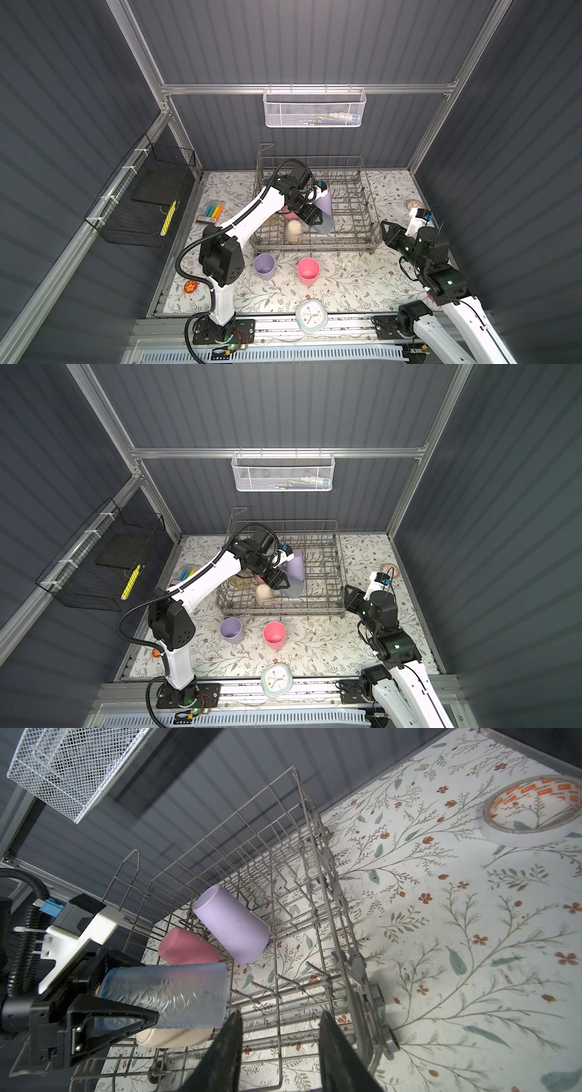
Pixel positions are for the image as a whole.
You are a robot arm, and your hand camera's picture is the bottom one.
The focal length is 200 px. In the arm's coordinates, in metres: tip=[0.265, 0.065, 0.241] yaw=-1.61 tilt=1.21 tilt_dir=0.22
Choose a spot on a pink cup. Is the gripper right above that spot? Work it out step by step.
Pink cup: pixel (185, 948)
Where the gripper would land: (386, 1054)
Offset right in the picture ~ -0.295 m
Offset up in the picture ~ 0.166 m
Picture right, in the arm's axes = (cos(yaw), sin(yaw)) = (cos(-1.61), sin(-1.61)) = (-0.039, -0.999)
Picture up, in the arm's axes = (-sin(yaw), cos(yaw)) = (0.999, -0.039)
Move = offset right * picture right + offset up * picture up = -0.295 * (-0.039, -0.999) + 0.166 * (0.999, -0.039) = (0.177, 0.288) m
New position = tip + move = (0.265, 0.065) + (0.177, 0.288) = (0.442, 0.353) m
Length of the move = sqrt(0.177**2 + 0.288**2) = 0.338 m
Lined up (within 0.02 m)? 0.338 >= 0.02, so no
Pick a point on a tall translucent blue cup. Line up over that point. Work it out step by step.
Tall translucent blue cup: pixel (176, 995)
Where the gripper would land: (386, 1054)
Offset right in the picture ~ -0.190 m
Offset up in the picture ~ 0.055 m
Picture right, in the arm's axes = (cos(yaw), sin(yaw)) = (cos(-1.61), sin(-1.61)) = (-0.039, -0.999)
Picture up, in the arm's axes = (-sin(yaw), cos(yaw)) = (0.999, -0.039)
Move = offset right * picture right + offset up * picture up = -0.190 * (-0.039, -0.999) + 0.055 * (0.999, -0.039) = (0.062, 0.188) m
New position = tip + move = (0.265, 0.065) + (0.062, 0.188) = (0.327, 0.253) m
Length of the move = sqrt(0.062**2 + 0.188**2) = 0.198 m
Lined up before moving (within 0.02 m)? 0.198 >= 0.02, so no
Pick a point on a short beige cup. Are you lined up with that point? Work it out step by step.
Short beige cup: pixel (176, 1036)
Where the gripper would land: (386, 1054)
Offset right in the picture ~ -0.282 m
Offset up in the picture ~ 0.028 m
Picture right, in the arm's axes = (cos(yaw), sin(yaw)) = (cos(-1.61), sin(-1.61)) = (-0.039, -0.999)
Picture up, in the arm's axes = (-sin(yaw), cos(yaw)) = (0.999, -0.039)
Move = offset right * picture right + offset up * picture up = -0.282 * (-0.039, -0.999) + 0.028 * (0.999, -0.039) = (0.039, 0.281) m
New position = tip + move = (0.265, 0.065) + (0.039, 0.281) = (0.304, 0.346) m
Length of the move = sqrt(0.039**2 + 0.281**2) = 0.284 m
Lined up (within 0.02 m)? 0.284 >= 0.02, so no
